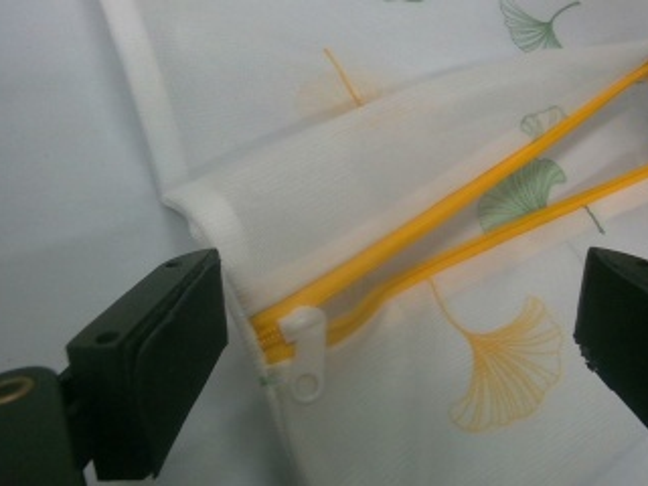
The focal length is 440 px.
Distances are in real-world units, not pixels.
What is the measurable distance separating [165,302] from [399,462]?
3.76 inches

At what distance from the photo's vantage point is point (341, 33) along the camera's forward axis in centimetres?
19.0

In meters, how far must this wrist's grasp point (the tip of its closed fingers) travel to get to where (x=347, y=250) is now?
0.04

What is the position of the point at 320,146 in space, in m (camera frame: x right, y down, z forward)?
(-0.001, -0.034, 0.155)

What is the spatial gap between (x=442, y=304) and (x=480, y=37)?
0.14 m

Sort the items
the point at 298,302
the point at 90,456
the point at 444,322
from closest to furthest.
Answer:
the point at 90,456, the point at 298,302, the point at 444,322

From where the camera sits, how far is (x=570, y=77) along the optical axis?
0.18m

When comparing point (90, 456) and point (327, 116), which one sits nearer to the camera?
point (90, 456)

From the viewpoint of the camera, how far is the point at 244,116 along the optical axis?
16.7 centimetres

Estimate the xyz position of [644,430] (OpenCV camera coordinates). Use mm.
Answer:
(121, 71, 155)

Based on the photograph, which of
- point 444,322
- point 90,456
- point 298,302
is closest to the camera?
point 90,456

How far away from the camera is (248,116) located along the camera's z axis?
167mm

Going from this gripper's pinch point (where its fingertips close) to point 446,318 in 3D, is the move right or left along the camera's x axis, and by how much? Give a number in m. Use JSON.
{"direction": "right", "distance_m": 0.025}

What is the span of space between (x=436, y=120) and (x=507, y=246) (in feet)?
0.19

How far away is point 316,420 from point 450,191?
0.309 ft

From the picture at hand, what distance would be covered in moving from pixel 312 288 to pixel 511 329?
7.8 cm

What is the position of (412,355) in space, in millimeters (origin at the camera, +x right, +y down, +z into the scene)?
(30, 38, 146)

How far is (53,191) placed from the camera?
14.6cm

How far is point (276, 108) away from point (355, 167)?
41 mm

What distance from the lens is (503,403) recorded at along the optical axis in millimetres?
147

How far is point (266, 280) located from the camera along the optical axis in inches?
4.86

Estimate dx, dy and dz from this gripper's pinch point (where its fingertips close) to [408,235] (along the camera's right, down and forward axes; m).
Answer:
(0.011, -0.010, 0.042)

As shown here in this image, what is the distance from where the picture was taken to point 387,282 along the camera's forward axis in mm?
155

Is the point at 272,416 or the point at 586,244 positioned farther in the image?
the point at 586,244

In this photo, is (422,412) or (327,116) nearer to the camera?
(422,412)

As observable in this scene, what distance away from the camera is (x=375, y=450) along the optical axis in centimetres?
13.5

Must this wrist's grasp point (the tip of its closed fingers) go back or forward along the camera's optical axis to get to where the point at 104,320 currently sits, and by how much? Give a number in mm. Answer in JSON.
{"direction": "back", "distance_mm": 41}
